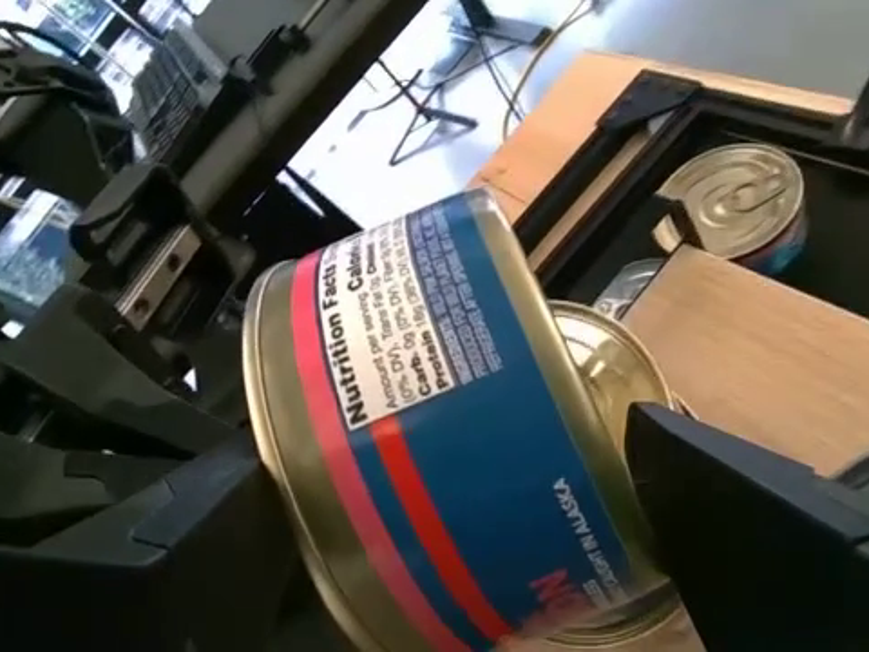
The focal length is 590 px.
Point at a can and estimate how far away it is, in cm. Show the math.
Pixel: (737, 187)
Endpoints: (707, 152), (792, 258)
Size in pixels = sqrt((792 - 707)^2 + (258 - 152)^2) = 136 px
Actual size ≈ 8.7 cm
Distance from the camera = focal length * actual size / size in pixels = 590 * 8.7 / 136 = 37.7 cm
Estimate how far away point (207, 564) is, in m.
0.065
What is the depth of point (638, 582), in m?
0.089
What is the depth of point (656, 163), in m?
0.448
